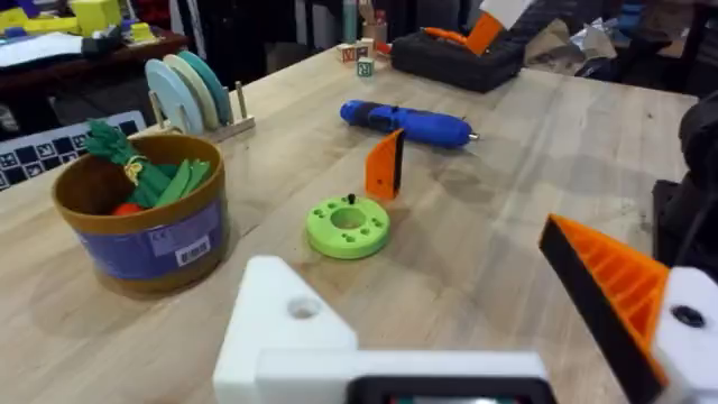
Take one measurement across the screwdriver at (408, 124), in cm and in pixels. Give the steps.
Actual size ≈ 4.0 cm
Opposite edges: (406, 136), (412, 109)
Size in the image = √((412 - 406)² + (136 - 109)²) = 28 px
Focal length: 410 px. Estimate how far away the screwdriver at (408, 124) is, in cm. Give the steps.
Distance = focal length × actual size / size in the image = 410 × 4.0 / 28 = 58.6 cm
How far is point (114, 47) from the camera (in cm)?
134.9
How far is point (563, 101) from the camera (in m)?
0.74
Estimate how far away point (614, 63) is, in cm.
146.8
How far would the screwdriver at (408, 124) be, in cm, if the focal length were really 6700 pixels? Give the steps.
Distance = focal length × actual size / size in the image = 6700 × 4.0 / 28 = 957.1 cm
